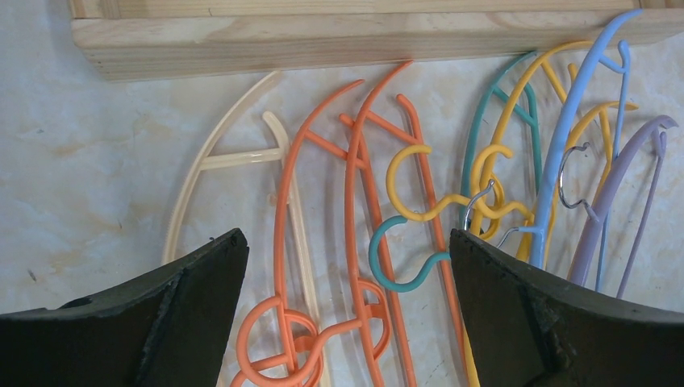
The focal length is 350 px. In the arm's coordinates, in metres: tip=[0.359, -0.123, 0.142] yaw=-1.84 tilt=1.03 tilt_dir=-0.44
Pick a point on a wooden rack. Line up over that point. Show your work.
Wooden rack: pixel (146, 39)
Where the gripper would land: (305, 239)
Gap right in the picture ~ -0.103 m
Gap up in the picture ~ 0.114 m
Picture right, in the arm's axes = (cos(yaw), sin(yaw)) = (cos(-1.84), sin(-1.84)) = (-0.266, -0.964)
Picture up, in the arm's axes = (-sin(yaw), cos(yaw)) = (0.964, -0.266)
Move = gap right * picture right + gap up * picture up = -0.103 * (-0.266, -0.964) + 0.114 * (0.964, -0.266) = (0.137, 0.069) m
New position = tip + move = (0.359, -0.123) + (0.137, 0.069) = (0.496, -0.054) m
Distance to move = sqrt(0.137**2 + 0.069**2) = 0.153 m
Lined up before moving (within 0.02 m)? 0.153 >= 0.02, so no
